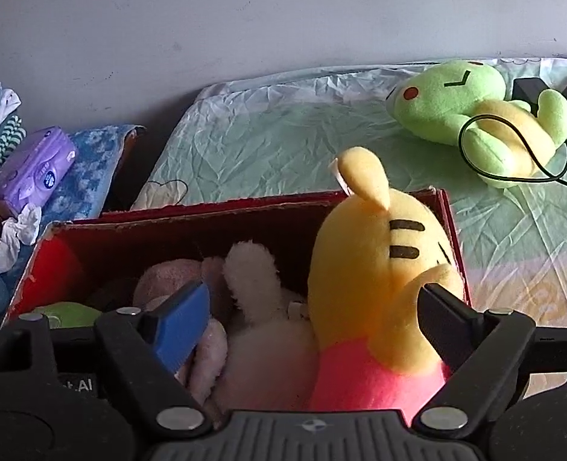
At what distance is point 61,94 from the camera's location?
0.748 m

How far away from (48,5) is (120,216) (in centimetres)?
54.8

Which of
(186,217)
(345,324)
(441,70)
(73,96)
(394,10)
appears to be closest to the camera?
(345,324)

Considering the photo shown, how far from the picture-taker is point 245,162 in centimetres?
52.3

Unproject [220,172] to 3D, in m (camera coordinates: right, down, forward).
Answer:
(-0.074, -0.067, 0.521)

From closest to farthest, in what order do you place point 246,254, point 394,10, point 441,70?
point 246,254 < point 441,70 < point 394,10

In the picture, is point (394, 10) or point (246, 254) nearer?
point (246, 254)

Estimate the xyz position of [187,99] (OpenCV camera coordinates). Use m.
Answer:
(-0.162, -0.214, 0.716)

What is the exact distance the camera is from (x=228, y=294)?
26.0cm

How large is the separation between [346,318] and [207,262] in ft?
0.347

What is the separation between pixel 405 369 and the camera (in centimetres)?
16.4

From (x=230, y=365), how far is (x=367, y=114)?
39.7 centimetres

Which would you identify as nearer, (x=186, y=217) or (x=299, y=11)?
(x=186, y=217)

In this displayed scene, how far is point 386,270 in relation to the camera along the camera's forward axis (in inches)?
7.23

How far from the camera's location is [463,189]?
0.420 metres

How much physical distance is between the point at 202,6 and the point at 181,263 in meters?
0.469

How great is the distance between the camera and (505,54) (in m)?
0.554

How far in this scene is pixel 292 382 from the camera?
0.221 metres

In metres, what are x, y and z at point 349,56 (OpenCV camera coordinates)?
(0.094, -0.250, 0.609)

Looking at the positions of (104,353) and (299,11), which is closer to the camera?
(104,353)

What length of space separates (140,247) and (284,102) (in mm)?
343

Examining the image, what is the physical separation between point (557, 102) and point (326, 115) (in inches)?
11.19

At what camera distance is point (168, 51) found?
0.653 metres
